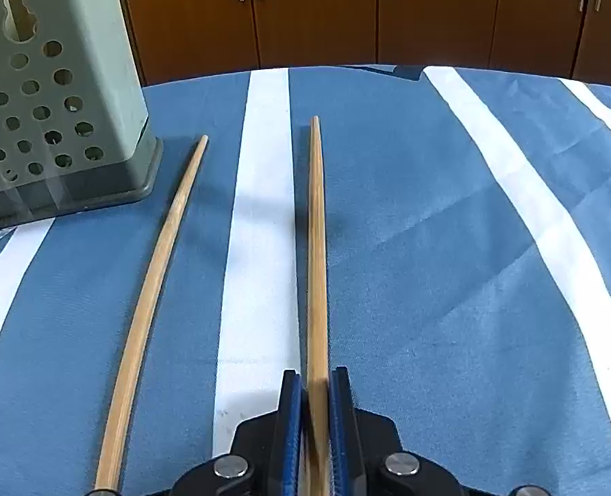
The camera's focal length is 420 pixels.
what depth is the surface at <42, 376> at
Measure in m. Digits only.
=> 0.13
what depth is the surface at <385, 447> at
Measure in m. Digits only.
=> 0.08
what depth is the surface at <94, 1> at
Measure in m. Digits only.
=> 0.14
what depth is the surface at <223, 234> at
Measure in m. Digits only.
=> 0.18
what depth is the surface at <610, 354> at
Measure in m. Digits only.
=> 0.12
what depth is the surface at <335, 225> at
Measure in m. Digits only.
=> 0.18
